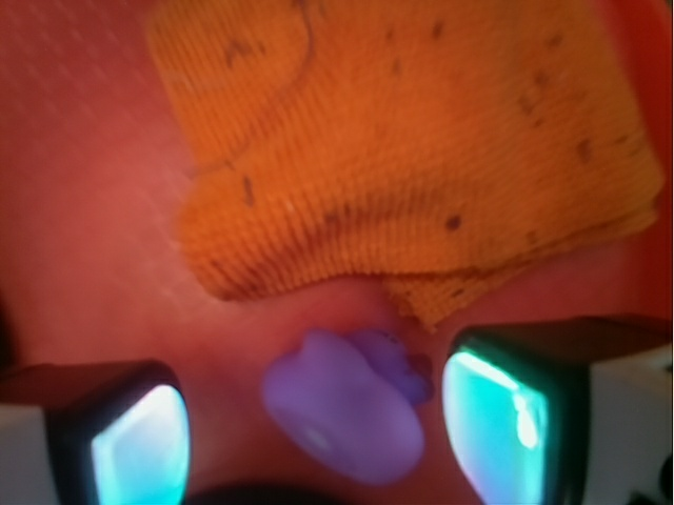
depth at the spot at pixel (98,92) - 3.5 inches.
the spot at pixel (316,483) distance to camera - 3.3 inches.
the spot at pixel (619,297) observed depth - 3.5 inches.
distance from camera to the spot at pixel (501,297) - 3.4 inches.
distance the spot at pixel (316,483) to the spot at pixel (264,446) - 0.6 inches.
d(the spot at pixel (387,233), the spot at pixel (619,297)) - 2.8 inches.
